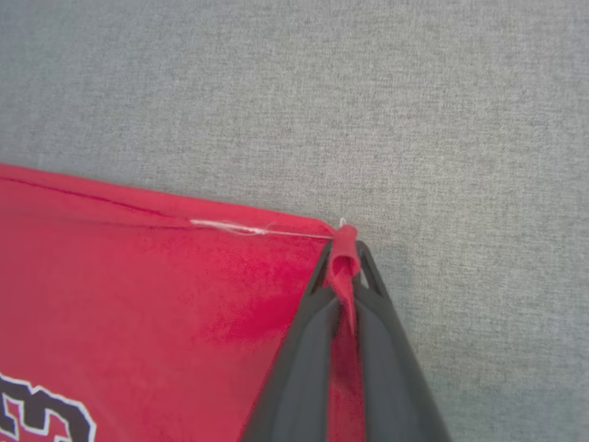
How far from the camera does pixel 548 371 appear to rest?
0.110 m

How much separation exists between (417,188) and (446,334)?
0.213 ft

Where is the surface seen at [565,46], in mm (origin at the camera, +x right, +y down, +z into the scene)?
(127, -82, 122)

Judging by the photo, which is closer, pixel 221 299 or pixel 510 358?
pixel 510 358

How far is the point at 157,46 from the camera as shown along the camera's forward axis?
18.1 cm

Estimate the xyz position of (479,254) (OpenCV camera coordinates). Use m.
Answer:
(0.079, 0.015, 0.121)

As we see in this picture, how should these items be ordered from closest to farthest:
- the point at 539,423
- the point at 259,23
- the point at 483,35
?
1. the point at 539,423
2. the point at 483,35
3. the point at 259,23

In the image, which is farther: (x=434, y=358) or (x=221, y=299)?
(x=221, y=299)

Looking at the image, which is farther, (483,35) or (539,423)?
(483,35)

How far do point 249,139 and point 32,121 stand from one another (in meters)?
0.147

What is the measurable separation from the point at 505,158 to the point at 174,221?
159 mm

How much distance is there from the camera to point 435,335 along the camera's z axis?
123 millimetres

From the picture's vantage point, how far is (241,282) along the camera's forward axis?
14.6 centimetres

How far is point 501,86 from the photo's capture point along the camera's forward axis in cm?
12.7

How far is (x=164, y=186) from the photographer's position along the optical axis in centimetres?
16.6

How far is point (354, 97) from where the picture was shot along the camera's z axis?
5.68 inches

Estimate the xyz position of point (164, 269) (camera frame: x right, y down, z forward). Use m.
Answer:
(-0.064, 0.024, 0.158)

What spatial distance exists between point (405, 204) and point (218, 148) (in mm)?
97

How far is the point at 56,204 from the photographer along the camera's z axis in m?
0.178

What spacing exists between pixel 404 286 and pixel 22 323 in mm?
207

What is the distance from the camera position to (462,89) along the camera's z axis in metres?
0.131

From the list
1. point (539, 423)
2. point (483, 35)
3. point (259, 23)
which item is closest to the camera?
point (539, 423)

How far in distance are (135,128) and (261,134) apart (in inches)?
2.93
